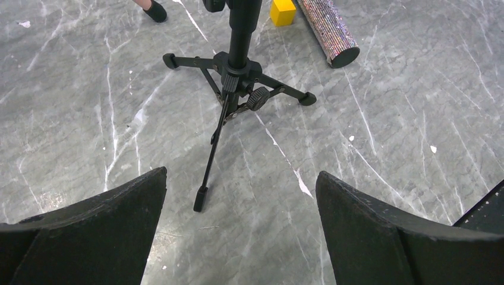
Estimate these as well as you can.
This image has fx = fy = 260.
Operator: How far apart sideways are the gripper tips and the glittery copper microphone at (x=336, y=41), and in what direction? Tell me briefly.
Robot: From here, 0.111 m to the right.
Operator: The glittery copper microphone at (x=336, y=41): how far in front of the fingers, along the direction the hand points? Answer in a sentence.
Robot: I'd say 0.222 m.
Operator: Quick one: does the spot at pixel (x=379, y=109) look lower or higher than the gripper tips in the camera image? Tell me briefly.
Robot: The spot at pixel (x=379, y=109) is higher in the camera image.
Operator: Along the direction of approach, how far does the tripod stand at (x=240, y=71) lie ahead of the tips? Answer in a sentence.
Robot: The tripod stand at (x=240, y=71) is 0.093 m ahead.
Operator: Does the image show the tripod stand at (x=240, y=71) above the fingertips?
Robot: Yes.
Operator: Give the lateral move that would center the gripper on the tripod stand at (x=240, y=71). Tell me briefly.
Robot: Around 0.004 m to the left.
